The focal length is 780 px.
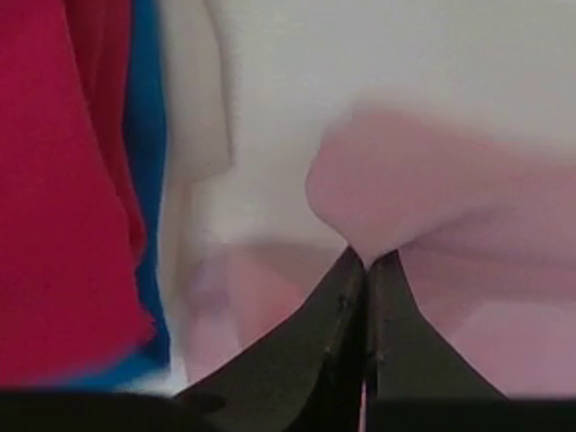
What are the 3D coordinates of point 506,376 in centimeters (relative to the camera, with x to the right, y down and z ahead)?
(8.7, 6.4, 30.1)

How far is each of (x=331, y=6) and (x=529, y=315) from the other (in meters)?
0.142

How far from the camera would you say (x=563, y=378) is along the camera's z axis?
0.987 ft

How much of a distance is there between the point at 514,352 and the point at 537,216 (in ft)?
0.185

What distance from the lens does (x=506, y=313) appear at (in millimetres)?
299

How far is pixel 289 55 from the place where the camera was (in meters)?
0.282

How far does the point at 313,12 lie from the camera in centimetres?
28.1

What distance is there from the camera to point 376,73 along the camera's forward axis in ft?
0.924

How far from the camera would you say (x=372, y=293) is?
118mm

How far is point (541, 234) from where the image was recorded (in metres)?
0.287

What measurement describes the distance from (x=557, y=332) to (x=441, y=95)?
10.7cm

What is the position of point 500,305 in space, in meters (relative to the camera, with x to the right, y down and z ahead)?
(0.084, 0.035, 0.299)

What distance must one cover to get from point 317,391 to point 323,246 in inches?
7.89

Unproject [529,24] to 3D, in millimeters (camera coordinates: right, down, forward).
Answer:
(92, -73, 281)

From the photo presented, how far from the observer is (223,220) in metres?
0.285

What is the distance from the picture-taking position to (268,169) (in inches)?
11.14
